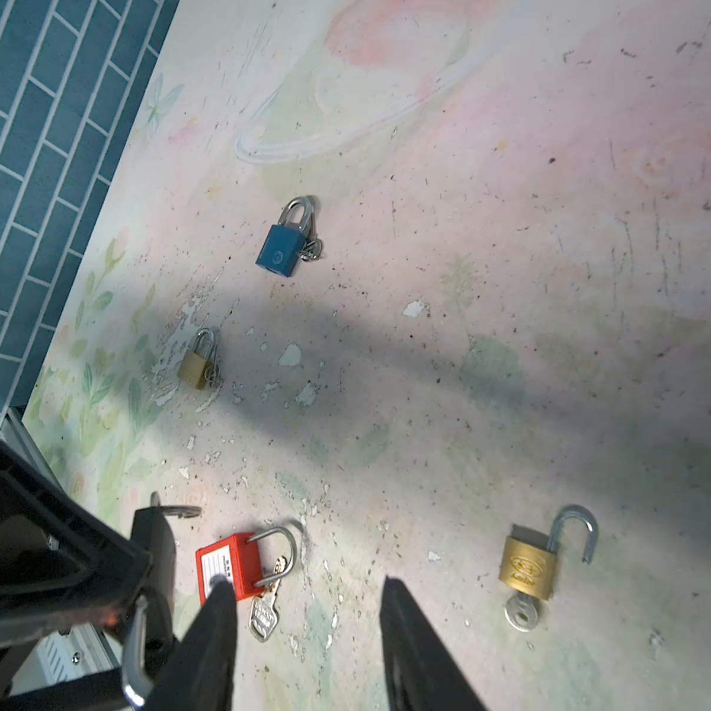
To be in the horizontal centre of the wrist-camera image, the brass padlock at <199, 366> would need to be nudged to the right.
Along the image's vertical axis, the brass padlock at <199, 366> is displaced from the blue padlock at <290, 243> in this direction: down.
